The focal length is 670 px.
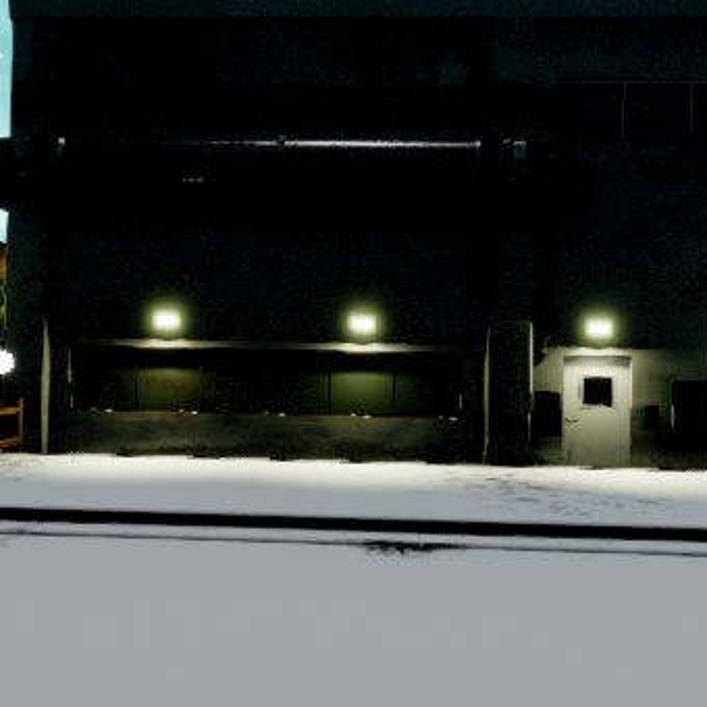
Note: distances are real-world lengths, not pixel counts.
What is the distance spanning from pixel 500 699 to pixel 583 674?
0.79 metres

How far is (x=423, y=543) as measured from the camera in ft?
27.1

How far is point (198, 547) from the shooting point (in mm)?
7894

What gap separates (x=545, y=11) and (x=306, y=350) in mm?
9241

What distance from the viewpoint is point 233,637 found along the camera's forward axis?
5.25 meters

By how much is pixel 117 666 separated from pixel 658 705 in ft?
12.1

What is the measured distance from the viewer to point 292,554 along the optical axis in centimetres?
778

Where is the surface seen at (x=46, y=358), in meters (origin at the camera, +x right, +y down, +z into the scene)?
(-7.08, 0.15, 15.06)

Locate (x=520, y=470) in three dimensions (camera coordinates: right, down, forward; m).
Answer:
(3.34, 2.40, 13.48)

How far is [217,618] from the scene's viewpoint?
5.63 meters

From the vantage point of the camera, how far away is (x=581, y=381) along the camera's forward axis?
49.7 feet

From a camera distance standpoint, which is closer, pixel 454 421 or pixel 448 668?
pixel 448 668

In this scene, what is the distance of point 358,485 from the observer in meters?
11.2

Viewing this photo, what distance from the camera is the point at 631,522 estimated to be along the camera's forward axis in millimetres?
8651

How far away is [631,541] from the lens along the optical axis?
28.0 ft

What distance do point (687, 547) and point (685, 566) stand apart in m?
0.63

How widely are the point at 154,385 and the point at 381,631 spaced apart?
36.3ft

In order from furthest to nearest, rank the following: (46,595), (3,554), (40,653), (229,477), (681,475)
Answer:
(681,475), (229,477), (3,554), (46,595), (40,653)

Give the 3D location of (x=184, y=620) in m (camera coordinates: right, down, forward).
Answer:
(-1.45, 2.28, 5.55)

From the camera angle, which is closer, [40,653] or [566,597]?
[40,653]

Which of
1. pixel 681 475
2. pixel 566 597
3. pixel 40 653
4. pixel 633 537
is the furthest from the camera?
pixel 681 475

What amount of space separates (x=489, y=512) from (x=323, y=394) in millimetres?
6682
